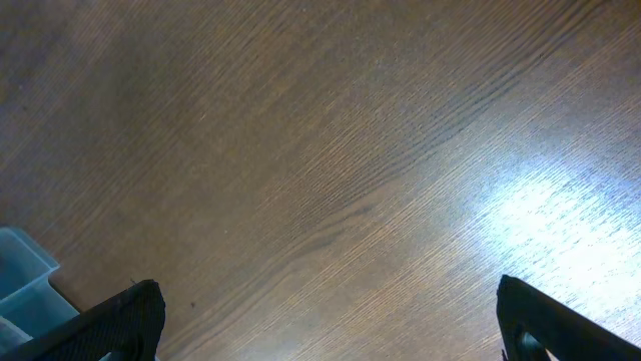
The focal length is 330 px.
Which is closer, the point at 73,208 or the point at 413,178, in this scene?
the point at 413,178

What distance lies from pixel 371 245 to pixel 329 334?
107mm

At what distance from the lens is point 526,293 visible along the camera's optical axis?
81mm

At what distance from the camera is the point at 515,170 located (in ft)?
0.970

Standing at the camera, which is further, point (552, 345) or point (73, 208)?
point (73, 208)

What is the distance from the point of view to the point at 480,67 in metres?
0.282

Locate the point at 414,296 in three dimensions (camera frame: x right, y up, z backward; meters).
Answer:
(0.096, -0.117, -0.324)

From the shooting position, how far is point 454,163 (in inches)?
11.73

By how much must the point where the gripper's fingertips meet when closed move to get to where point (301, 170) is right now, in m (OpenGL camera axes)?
(-0.015, 0.043, -0.213)

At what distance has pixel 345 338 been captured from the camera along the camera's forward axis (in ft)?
1.104

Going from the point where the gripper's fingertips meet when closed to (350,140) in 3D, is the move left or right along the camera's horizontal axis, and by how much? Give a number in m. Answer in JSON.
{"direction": "right", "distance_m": 0.030}

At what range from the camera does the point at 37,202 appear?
0.330 metres

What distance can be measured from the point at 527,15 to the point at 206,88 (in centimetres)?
28.6

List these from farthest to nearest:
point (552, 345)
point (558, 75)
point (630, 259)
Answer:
point (630, 259)
point (558, 75)
point (552, 345)

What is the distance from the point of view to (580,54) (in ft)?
0.901

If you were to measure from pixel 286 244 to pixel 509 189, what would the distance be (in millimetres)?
216

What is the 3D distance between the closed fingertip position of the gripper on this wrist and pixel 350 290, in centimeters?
24.6

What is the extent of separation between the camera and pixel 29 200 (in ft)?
1.083

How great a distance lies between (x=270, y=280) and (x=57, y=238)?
0.748 ft

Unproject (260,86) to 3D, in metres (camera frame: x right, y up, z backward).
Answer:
(-0.052, 0.084, -0.296)

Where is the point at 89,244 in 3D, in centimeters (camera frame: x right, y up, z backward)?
(-23.7, -6.7, -33.5)

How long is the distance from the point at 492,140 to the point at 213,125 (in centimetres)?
25.6

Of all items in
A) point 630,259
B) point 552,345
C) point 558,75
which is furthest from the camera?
point 630,259

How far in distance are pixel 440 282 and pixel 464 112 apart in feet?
0.538

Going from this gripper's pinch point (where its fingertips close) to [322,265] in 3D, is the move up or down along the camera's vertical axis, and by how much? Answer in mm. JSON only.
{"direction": "down", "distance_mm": 51}

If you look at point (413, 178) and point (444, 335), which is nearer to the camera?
point (413, 178)

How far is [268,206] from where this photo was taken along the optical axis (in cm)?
31.6
